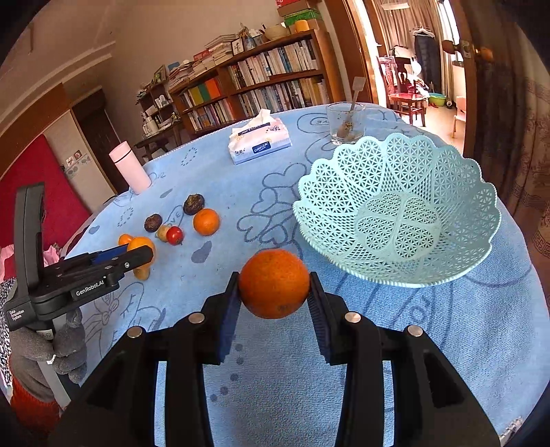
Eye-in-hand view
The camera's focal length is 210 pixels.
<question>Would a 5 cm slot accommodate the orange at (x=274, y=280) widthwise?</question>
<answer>yes</answer>
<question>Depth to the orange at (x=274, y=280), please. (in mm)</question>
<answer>It's roughly 99 mm from the lens.</answer>
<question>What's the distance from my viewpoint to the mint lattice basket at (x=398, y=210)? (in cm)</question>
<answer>21.5 cm from the camera.</answer>
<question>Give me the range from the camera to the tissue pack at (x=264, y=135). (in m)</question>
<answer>Approximately 0.402 m.</answer>
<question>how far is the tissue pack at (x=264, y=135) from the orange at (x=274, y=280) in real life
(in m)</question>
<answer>That's roughly 0.367 m.</answer>
